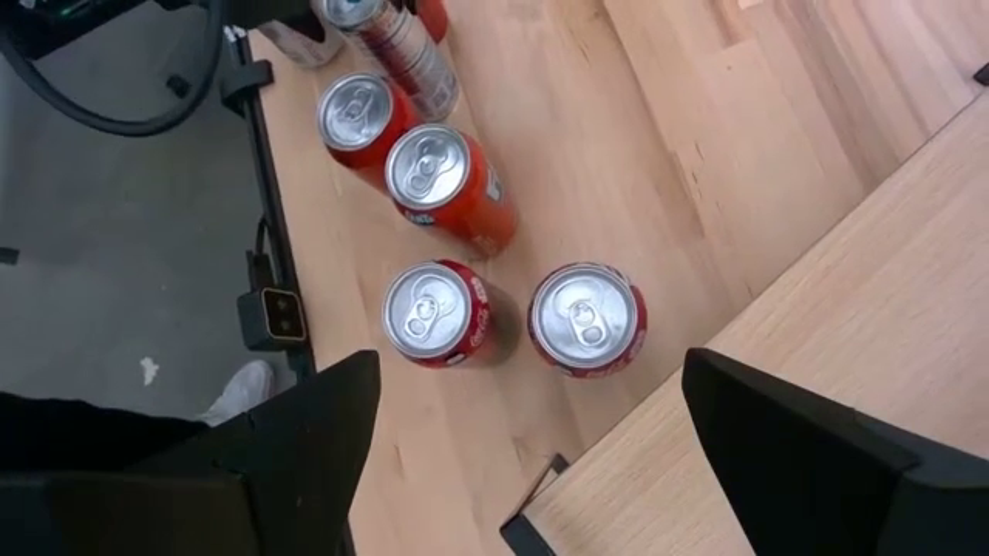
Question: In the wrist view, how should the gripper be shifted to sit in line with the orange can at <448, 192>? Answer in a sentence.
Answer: The gripper is lined up with the orange can at <448, 192> once it moves 3.5 centimetres left and 0.1 centimetres up.

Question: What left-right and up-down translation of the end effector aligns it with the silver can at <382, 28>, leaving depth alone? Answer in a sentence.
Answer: To point right at the silver can at <382, 28>, I need to shift 8.3 centimetres left and 9.7 centimetres up.

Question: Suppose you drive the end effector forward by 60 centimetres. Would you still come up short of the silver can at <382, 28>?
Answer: nope

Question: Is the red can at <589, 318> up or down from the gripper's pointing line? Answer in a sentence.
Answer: In the tool frame, pointing straight at the red can at <589, 318> requires the gripper to move down.

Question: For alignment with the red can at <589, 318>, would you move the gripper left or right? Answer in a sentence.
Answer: Relative to the end effector, the red can at <589, 318> falls on the right.

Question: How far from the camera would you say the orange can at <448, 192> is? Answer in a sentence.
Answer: Measured from the camera, the orange can at <448, 192> is 29.6 centimetres away.

